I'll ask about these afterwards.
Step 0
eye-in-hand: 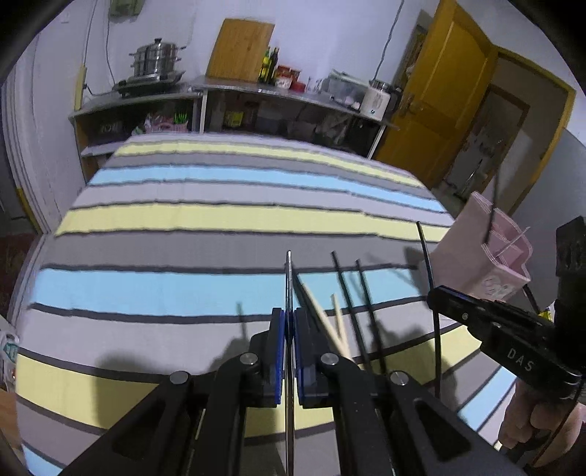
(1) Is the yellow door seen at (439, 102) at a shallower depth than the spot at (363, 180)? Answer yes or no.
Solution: no
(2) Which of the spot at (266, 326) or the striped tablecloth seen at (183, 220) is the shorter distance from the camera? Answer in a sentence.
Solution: Of the spot at (266, 326) and the striped tablecloth seen at (183, 220), nearest the camera position is the spot at (266, 326).
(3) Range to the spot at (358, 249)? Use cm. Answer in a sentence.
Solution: The distance from the camera to the spot at (358, 249) comes out to 28.0cm.
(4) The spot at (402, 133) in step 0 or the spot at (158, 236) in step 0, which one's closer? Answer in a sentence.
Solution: Between the spot at (158, 236) in step 0 and the spot at (402, 133) in step 0, the lens is nearest to the spot at (158, 236) in step 0.
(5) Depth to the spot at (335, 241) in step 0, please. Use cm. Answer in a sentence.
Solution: The spot at (335, 241) in step 0 has a depth from the camera of 27.9cm.
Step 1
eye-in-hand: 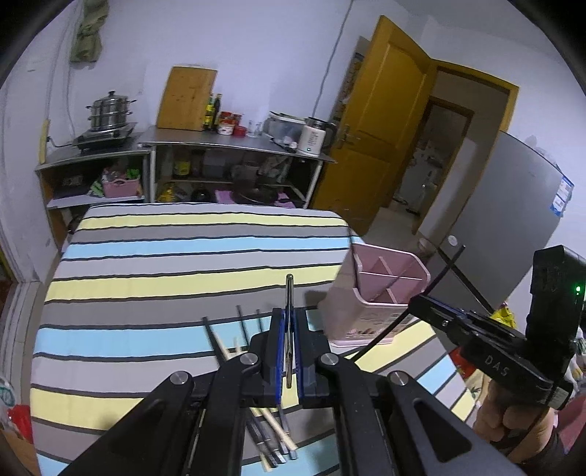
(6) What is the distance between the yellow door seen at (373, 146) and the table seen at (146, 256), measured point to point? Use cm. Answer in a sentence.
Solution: Taking depth into account, the yellow door seen at (373, 146) and the table seen at (146, 256) are 172.4cm apart.
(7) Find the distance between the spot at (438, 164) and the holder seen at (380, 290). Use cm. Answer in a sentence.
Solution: The actual distance between the spot at (438, 164) and the holder seen at (380, 290) is close to 408.6cm.
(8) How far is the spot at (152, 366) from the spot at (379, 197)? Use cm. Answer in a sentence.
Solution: Going straight from the spot at (152, 366) to the spot at (379, 197) covers 216.5cm.
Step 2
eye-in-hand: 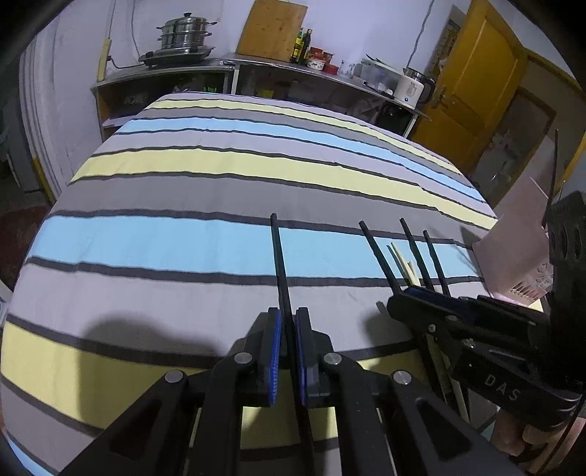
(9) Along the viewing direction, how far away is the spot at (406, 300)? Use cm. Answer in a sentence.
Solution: Looking through the camera, the spot at (406, 300) is about 13.0cm away.
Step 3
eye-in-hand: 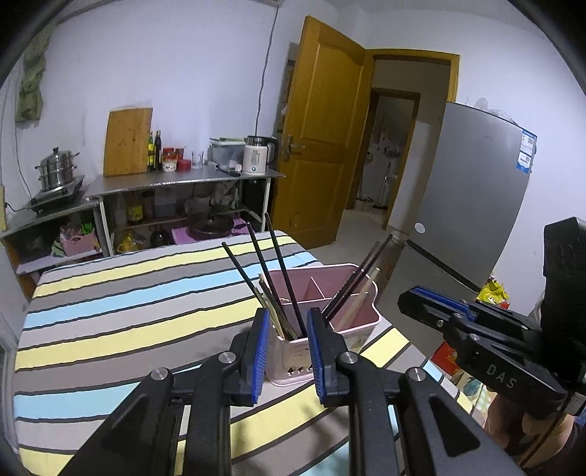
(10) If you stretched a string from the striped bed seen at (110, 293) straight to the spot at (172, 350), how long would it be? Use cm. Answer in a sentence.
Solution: The straight-line distance between the striped bed seen at (110, 293) and the spot at (172, 350) is 21.0cm.
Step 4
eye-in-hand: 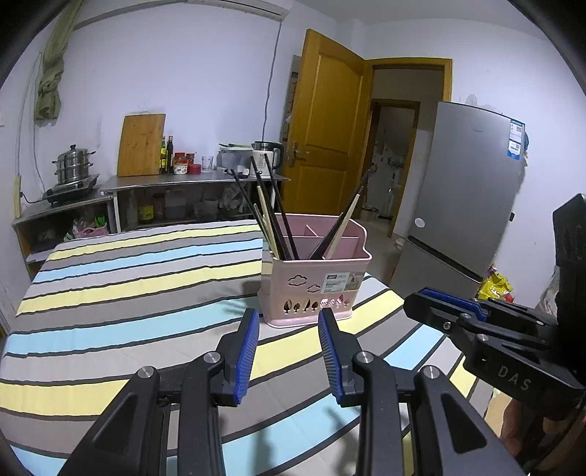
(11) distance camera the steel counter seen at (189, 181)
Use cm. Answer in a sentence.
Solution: Along the camera's viewing axis, the steel counter seen at (189, 181) is 111.8cm out.
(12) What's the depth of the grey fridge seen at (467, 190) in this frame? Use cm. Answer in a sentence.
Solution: The depth at the grey fridge seen at (467, 190) is 76.4cm.
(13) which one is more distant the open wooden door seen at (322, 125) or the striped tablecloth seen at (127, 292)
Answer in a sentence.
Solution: Between the open wooden door seen at (322, 125) and the striped tablecloth seen at (127, 292), the object deeper in the scene is the open wooden door.
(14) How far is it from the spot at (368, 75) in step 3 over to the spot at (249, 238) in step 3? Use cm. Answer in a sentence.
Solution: The real-world distance between the spot at (368, 75) in step 3 and the spot at (249, 238) in step 3 is approximately 187.2cm.
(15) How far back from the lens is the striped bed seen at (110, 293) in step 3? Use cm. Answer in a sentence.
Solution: Along the camera's viewing axis, the striped bed seen at (110, 293) in step 3 is 35.4cm out.
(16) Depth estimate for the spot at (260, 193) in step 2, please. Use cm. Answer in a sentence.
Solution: The camera sees the spot at (260, 193) in step 2 at a depth of 18.8cm.
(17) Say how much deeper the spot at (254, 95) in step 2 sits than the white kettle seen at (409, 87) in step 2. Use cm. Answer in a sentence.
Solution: The camera's distance to the spot at (254, 95) in step 2 is greater than its distance to the white kettle seen at (409, 87) in step 2 by 25.0cm.
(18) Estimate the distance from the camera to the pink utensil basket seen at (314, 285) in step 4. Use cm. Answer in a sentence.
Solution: From where the picture was taken, the pink utensil basket seen at (314, 285) in step 4 is about 30.3cm away.
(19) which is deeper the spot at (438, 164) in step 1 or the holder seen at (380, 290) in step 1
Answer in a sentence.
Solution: Of the two, the spot at (438, 164) in step 1 and the holder seen at (380, 290) in step 1, the farther is the spot at (438, 164) in step 1.
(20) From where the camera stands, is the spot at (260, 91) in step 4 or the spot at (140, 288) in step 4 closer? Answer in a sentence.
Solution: Looking at the spot at (260, 91) in step 4 and the spot at (140, 288) in step 4, the camera sits closer to the spot at (140, 288) in step 4.
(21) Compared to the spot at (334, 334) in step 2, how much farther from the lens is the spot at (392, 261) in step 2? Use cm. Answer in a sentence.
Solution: Behind the spot at (334, 334) in step 2, at a greater camera distance, sits the spot at (392, 261) in step 2, by 4.9cm.
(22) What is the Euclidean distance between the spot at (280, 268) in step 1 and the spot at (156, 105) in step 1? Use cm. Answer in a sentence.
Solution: Going straight from the spot at (280, 268) in step 1 to the spot at (156, 105) in step 1 covers 143.7cm.
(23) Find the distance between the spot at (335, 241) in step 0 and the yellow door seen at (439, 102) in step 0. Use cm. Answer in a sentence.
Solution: Taking depth into account, the spot at (335, 241) in step 0 and the yellow door seen at (439, 102) in step 0 are 165.8cm apart.
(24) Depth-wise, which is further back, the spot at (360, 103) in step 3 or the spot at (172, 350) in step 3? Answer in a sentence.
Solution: Checking the spot at (360, 103) in step 3 against the spot at (172, 350) in step 3, the farther from the camera turns out to be the spot at (360, 103) in step 3.
